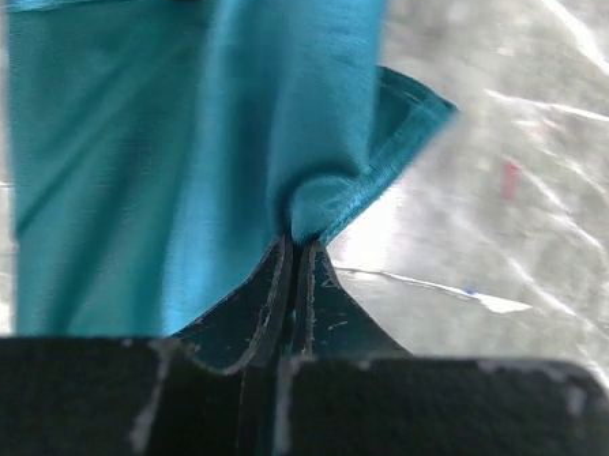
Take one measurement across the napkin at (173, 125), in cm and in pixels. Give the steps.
True span ≈ 15.1 cm
Opposite edges: (7, 134), (453, 112)
Apparent span = √((453 - 7)² + (134 - 112)²) = 447 px
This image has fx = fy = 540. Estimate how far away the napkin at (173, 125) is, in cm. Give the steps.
Distance from the camera = focal length · true span / apparent span = 540 · 15.1 / 447 = 18.2 cm
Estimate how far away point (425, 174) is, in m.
0.20
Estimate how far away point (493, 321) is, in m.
0.22
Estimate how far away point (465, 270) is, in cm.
20.9
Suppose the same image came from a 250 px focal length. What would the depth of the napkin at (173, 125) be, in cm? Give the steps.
Distance from the camera = focal length · true span / apparent span = 250 · 15.1 / 447 = 8.4 cm
